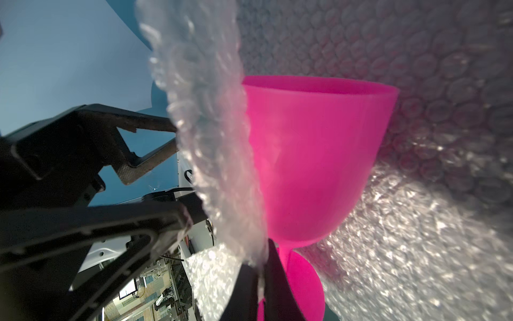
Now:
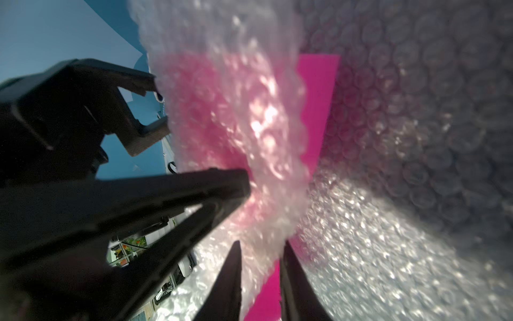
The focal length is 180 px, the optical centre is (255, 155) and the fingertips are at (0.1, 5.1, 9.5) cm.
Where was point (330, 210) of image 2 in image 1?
[377, 224]
